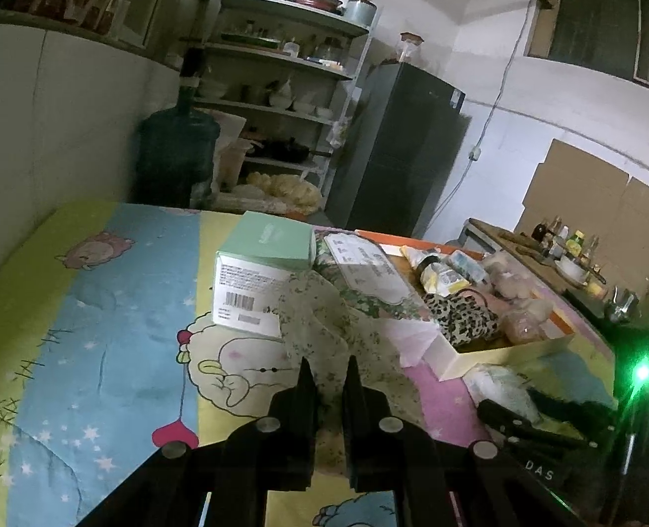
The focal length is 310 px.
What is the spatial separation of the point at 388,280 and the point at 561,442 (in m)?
0.18

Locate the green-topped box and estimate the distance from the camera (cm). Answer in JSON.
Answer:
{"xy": [265, 258], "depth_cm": 20.8}

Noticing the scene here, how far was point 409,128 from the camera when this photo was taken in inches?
73.42

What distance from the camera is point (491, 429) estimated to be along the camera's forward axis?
0.19m

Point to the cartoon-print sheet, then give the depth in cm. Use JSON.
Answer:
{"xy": [84, 336], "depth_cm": 17.2}

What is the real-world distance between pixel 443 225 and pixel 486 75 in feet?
4.33

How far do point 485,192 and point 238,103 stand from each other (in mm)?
1751

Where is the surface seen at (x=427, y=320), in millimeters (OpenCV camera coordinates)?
(77, 42, 216)

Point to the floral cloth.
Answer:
(328,321)

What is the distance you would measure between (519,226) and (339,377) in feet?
6.34

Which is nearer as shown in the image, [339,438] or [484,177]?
[339,438]

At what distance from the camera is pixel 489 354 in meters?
0.24

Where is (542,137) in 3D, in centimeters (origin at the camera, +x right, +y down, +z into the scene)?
(134.5, -81.5, 141.9)

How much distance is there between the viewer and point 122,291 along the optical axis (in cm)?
22.7

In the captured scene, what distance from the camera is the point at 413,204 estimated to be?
2260 millimetres

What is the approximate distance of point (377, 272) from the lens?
0.25m

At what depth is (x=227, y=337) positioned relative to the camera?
0.729 feet

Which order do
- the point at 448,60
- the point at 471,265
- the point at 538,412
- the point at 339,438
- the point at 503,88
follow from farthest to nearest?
the point at 448,60, the point at 503,88, the point at 471,265, the point at 538,412, the point at 339,438

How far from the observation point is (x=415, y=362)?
241 mm

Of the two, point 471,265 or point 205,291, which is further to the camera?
point 471,265
